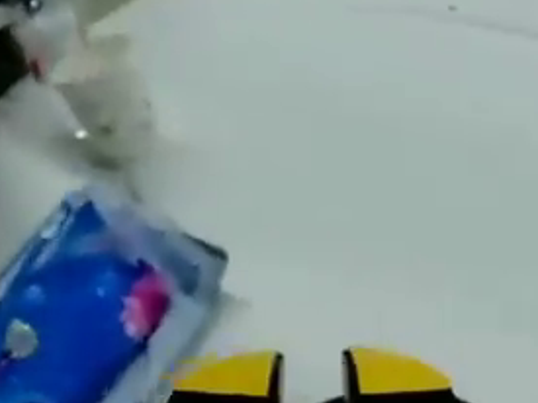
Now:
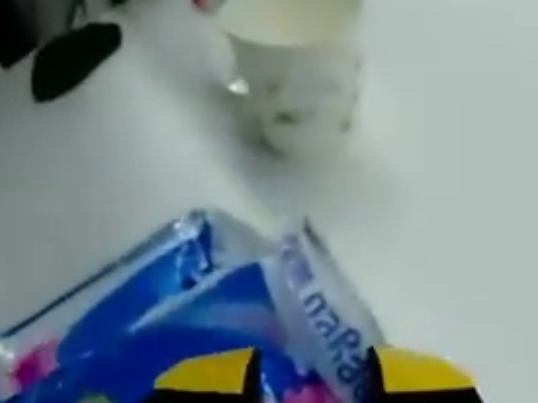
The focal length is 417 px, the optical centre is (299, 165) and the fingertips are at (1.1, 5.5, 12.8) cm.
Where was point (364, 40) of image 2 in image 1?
[142, 63]
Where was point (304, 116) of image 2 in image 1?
[116, 125]
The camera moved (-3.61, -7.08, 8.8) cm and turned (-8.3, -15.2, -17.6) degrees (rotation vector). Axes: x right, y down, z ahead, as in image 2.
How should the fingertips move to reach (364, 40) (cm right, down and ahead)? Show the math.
Same point in image 1: (142, 63)
Lens distortion: too large to triangulate
Depth ~ 29.6 cm
Right of the camera ~ 4.8 cm
Down from the camera ~ -9.3 cm
From the fingertips = (right, down, depth) - fingertips = (4.8, -9.3, 29.6) - (1.1, 5.5, 12.8) = (3.7, -14.8, 16.8) cm
If I closed now, would that point be between the fingertips? no
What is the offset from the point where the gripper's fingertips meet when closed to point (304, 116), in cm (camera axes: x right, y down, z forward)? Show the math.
Same point in image 1: (116, 125)
Lens distortion: too large to triangulate
Depth ~ 19.3 cm
Right of the camera = (x - centre x) * depth / focal length = (304 - 299) * 19.3 / 417 = 0.2 cm
Down from the camera = (y - centre y) * depth / focal length = (116 - 165) * 19.3 / 417 = -2.3 cm
From the fingertips = (right, down, depth) - fingertips = (0.2, -2.3, 19.3) - (1.1, 5.5, 12.8) = (-0.9, -7.8, 6.5) cm
If I closed now, would that point be between the fingertips? no
